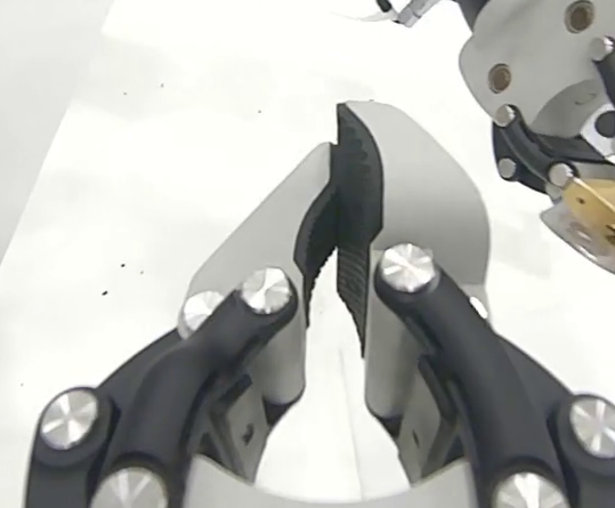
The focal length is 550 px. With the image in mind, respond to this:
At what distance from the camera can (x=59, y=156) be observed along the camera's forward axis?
0.402 metres

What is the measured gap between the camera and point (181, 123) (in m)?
0.428

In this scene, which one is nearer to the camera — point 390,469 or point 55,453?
point 55,453

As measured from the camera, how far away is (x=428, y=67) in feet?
1.587

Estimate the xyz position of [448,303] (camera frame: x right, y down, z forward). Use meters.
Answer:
(0.021, 0.007, 0.082)

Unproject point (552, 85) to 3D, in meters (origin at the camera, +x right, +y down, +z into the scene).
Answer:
(0.098, -0.065, 0.202)

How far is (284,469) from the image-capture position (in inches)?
12.16

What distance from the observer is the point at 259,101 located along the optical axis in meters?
0.447

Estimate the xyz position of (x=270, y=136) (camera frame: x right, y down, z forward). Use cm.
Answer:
(-2.7, -9.5, 42.8)

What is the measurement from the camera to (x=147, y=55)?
0.468 m

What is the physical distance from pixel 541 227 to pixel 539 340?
9.1 centimetres

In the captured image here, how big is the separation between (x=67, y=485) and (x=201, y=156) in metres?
0.359

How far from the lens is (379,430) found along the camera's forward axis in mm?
321

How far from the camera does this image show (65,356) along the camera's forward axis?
0.330 metres

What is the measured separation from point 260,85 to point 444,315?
41.2 cm

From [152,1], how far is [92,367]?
366mm

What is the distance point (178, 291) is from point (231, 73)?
212 mm

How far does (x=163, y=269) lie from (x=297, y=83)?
206mm

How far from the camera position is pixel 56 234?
369 mm
